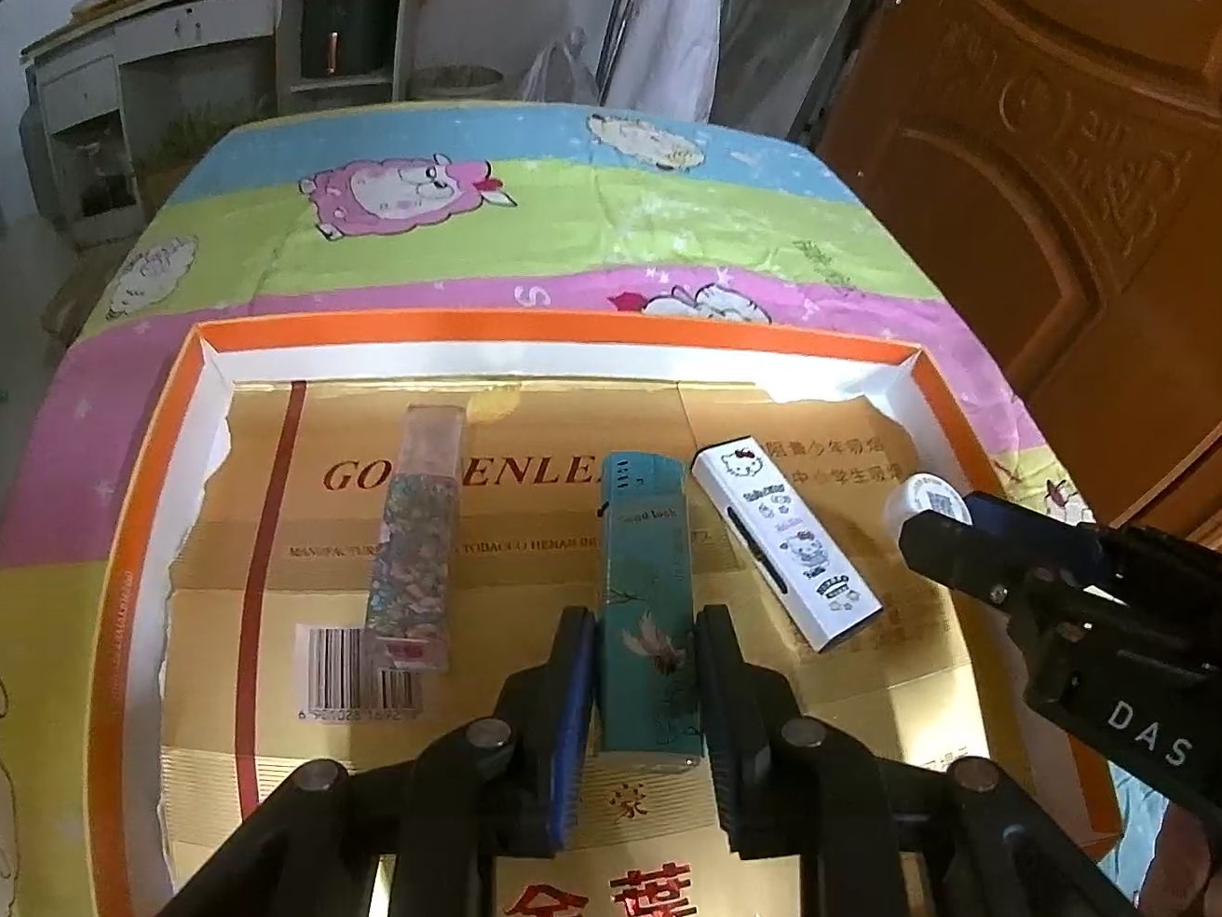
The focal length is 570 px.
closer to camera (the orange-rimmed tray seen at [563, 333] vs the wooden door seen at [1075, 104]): The orange-rimmed tray
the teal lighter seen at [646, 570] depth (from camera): 129 mm
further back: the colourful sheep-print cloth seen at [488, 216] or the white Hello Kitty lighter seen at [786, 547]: The colourful sheep-print cloth
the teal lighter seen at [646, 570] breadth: 21 mm
